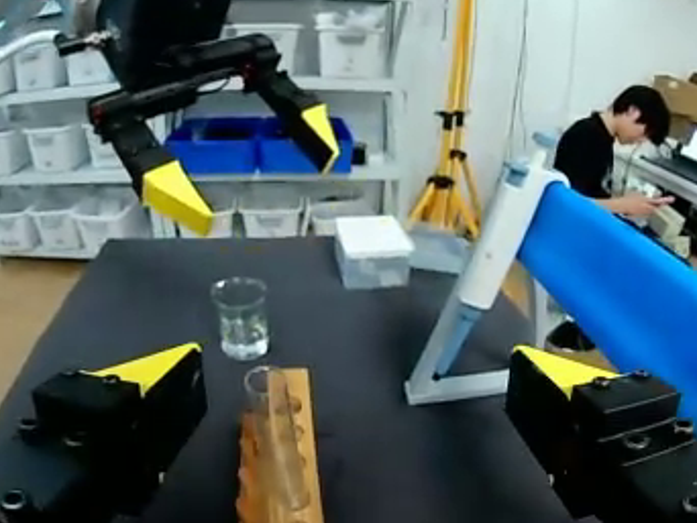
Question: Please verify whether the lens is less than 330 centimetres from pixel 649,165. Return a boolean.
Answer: True

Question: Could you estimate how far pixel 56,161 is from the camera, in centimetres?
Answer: About 172.6 centimetres.

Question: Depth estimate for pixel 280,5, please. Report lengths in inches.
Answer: About 72.8 inches.

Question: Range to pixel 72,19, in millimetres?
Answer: About 227 millimetres.

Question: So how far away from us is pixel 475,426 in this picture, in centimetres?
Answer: About 41.9 centimetres.

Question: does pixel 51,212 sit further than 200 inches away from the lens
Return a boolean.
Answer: False

